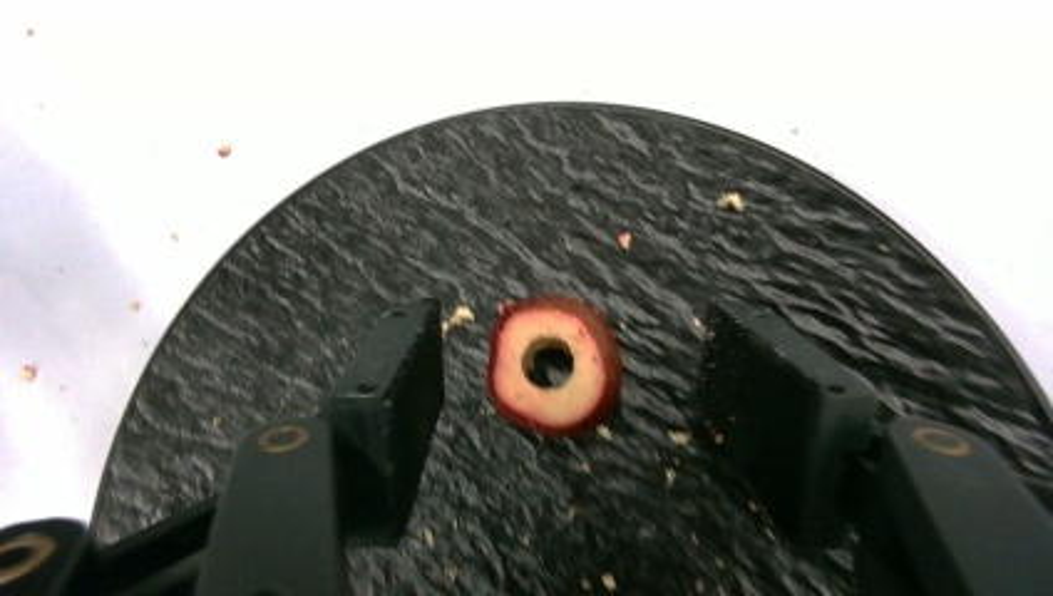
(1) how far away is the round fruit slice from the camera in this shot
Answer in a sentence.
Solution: Its depth is about 11.4 cm.
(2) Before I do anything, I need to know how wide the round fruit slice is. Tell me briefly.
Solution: About 2.7 cm.
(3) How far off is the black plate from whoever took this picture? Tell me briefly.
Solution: Roughly 13.5 cm from the viewpoint.
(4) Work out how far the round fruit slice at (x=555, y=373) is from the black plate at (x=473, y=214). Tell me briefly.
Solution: 4.6 cm or so.
